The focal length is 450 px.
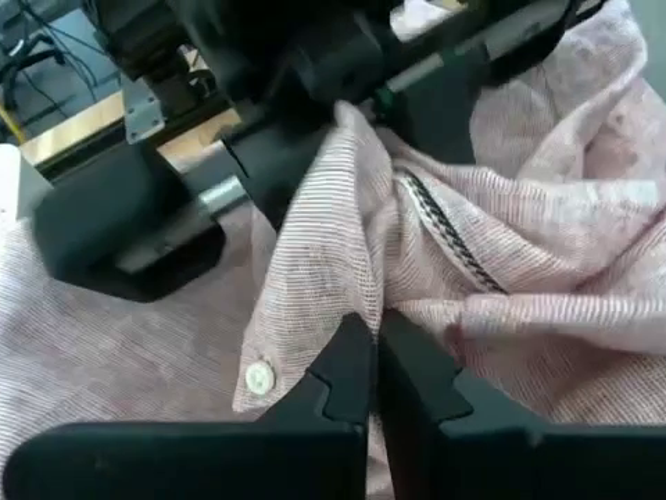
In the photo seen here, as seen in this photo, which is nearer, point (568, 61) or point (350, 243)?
point (350, 243)

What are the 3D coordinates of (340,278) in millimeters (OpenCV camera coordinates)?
(2, 7, 104)

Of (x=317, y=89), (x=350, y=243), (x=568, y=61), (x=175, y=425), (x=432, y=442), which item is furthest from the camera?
(x=568, y=61)

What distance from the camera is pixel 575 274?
0.408 feet

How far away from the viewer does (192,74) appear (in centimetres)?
53.0

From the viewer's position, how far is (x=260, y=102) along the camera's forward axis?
14.9cm

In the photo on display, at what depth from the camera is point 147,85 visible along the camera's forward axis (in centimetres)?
55.6

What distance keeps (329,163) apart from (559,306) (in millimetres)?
65

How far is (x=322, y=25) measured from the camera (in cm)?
13.6

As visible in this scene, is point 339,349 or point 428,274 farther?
point 428,274

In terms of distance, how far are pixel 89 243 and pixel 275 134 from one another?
0.212ft

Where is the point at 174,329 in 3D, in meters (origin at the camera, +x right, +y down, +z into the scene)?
(-0.062, 0.031, 0.175)

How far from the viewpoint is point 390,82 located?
14.1cm

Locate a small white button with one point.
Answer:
(257, 375)

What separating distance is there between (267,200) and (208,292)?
0.06 m

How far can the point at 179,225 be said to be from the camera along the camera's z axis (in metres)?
0.14

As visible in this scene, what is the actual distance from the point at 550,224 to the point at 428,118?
0.162 feet

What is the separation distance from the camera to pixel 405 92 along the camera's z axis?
13.7 centimetres
